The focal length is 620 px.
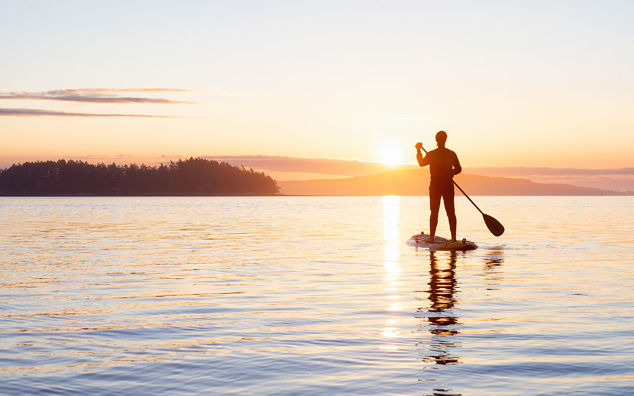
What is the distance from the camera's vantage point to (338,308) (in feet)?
33.3

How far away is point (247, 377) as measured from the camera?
6254mm

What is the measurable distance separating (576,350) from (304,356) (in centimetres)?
321

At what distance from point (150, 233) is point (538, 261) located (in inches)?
728

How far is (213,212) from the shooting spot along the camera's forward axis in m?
63.0

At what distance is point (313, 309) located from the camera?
32.9ft

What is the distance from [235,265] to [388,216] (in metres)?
38.4

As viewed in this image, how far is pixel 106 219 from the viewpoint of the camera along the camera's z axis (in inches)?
1742

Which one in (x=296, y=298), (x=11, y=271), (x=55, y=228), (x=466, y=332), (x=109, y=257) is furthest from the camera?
(x=55, y=228)

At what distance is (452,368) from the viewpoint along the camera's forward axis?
647 centimetres

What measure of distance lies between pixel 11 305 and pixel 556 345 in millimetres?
8498

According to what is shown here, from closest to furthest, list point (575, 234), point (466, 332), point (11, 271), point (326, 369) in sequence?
point (326, 369) → point (466, 332) → point (11, 271) → point (575, 234)

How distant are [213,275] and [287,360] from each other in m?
7.75

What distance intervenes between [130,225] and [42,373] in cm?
3073

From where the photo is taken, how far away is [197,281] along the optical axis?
13.4 meters

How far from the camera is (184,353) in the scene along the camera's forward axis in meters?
7.14

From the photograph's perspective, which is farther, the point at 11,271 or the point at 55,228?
the point at 55,228

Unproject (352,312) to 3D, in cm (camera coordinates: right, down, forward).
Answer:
(56, 181, 973)

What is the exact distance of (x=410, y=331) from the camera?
26.9ft

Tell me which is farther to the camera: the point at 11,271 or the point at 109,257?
the point at 109,257

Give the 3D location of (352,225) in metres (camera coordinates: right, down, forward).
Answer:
(2.16, 1.67, 37.59)

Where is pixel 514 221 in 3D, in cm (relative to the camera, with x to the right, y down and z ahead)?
(1329, 158, 4159)

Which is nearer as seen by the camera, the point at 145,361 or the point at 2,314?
the point at 145,361
